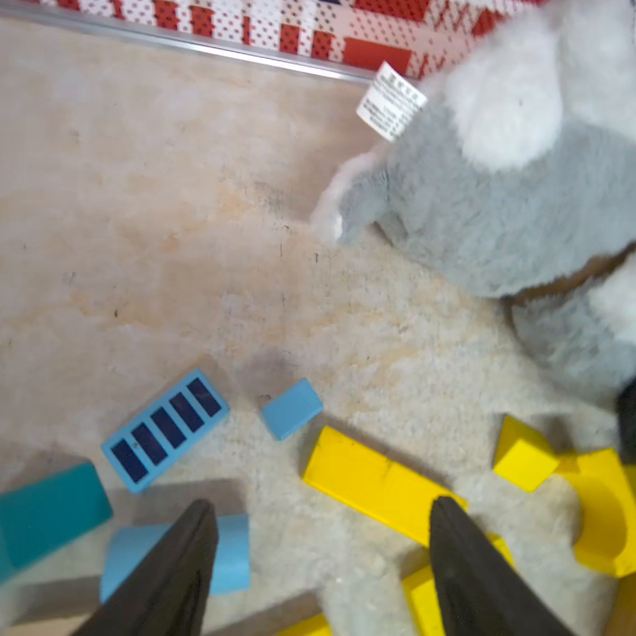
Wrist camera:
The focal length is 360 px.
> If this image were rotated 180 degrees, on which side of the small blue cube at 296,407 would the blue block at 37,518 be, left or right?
right
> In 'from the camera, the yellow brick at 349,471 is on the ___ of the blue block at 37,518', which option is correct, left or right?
right
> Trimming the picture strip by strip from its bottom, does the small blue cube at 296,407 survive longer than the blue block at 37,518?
yes
